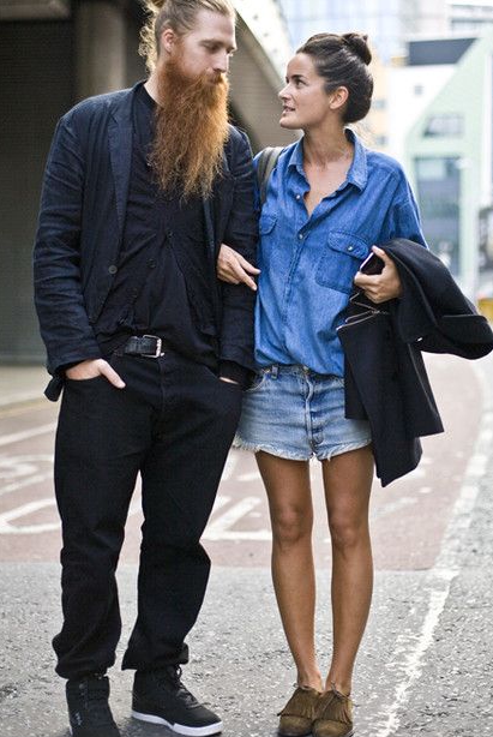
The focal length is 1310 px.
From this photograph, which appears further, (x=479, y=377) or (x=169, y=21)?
(x=479, y=377)

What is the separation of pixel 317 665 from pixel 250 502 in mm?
4218

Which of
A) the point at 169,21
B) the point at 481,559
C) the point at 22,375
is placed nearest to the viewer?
the point at 169,21

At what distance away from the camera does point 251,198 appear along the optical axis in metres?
3.82

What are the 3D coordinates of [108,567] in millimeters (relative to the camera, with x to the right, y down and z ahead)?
(-383, 551, 3636)

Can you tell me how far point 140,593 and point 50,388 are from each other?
0.68 meters

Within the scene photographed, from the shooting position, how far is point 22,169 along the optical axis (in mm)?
24997

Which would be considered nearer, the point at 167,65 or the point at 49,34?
the point at 167,65

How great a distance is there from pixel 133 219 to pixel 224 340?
0.43 m

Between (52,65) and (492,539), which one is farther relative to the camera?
(52,65)

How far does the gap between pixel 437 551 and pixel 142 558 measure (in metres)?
3.17

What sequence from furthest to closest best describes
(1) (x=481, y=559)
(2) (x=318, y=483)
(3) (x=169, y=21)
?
(2) (x=318, y=483) > (1) (x=481, y=559) > (3) (x=169, y=21)

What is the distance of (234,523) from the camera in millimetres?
7603

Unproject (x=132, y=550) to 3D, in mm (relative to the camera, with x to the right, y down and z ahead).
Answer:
(-595, 949, 6841)

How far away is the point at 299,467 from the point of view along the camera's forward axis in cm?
384

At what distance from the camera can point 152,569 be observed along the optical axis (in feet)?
12.6

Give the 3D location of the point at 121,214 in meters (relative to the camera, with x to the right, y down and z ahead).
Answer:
(-0.34, -0.42, 3.58)

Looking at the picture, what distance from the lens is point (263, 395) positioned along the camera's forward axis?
12.7ft

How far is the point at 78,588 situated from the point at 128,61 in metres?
22.0

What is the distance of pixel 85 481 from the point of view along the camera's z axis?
3614 millimetres

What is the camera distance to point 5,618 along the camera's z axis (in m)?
5.26

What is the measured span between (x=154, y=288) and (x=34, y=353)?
21752mm

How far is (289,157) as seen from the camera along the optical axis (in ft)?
12.8
